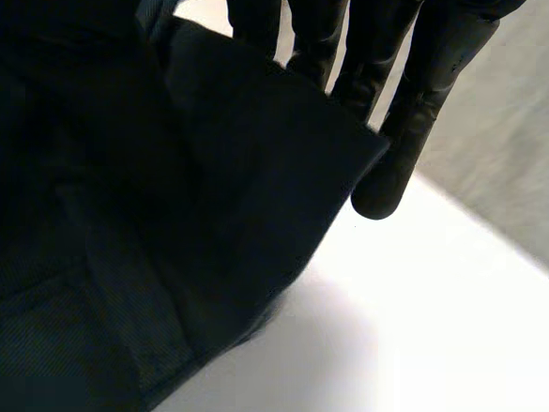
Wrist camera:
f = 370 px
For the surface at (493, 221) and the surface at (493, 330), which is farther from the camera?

surface at (493, 221)

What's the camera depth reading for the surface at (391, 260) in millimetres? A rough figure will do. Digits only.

369

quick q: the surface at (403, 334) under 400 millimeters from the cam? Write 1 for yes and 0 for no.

1

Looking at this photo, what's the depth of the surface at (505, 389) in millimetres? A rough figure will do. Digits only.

292

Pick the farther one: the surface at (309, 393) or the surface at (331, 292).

surface at (331, 292)

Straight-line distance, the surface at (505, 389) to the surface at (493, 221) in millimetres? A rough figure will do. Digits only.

268

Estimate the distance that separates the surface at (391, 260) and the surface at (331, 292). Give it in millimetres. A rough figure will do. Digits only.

74

